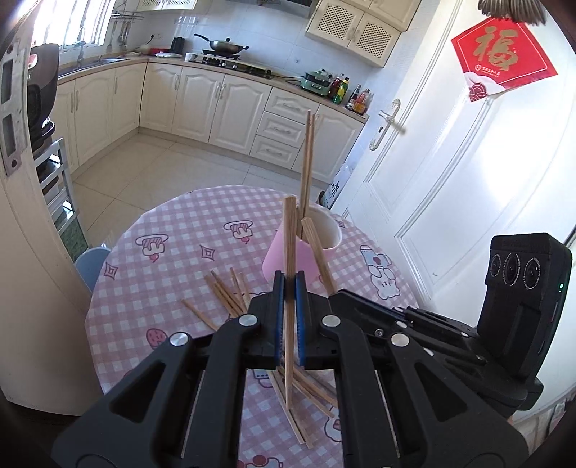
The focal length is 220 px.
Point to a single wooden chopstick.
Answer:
(288,273)

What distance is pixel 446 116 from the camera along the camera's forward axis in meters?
0.48

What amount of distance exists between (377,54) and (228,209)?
1.98 meters

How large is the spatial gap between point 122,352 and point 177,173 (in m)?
1.57

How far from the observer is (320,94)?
1686mm

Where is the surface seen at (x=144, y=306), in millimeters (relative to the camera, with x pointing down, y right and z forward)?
(104, -179, 217)

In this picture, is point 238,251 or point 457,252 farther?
point 457,252

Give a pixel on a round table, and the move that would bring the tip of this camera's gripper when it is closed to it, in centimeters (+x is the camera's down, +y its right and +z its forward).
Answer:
[151, 284], offset (4.7, -18.1, 11.2)

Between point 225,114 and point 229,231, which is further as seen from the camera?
point 225,114

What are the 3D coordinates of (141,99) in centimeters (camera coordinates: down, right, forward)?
(-113.0, -137.4, 148.0)

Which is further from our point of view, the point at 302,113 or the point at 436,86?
the point at 302,113

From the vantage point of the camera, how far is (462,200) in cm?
43.1

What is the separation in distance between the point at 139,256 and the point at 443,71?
94.0cm

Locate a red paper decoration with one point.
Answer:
(500,61)

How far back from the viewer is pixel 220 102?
62.05 inches

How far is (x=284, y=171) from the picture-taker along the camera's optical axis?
197.9cm

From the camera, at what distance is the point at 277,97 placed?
155.4cm

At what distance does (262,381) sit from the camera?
208 mm

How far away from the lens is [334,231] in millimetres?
298

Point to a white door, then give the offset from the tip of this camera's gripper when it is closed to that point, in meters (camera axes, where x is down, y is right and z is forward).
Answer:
[449, 172], offset (-0.166, 0.430, 0.345)

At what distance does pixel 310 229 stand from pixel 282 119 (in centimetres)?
168.9
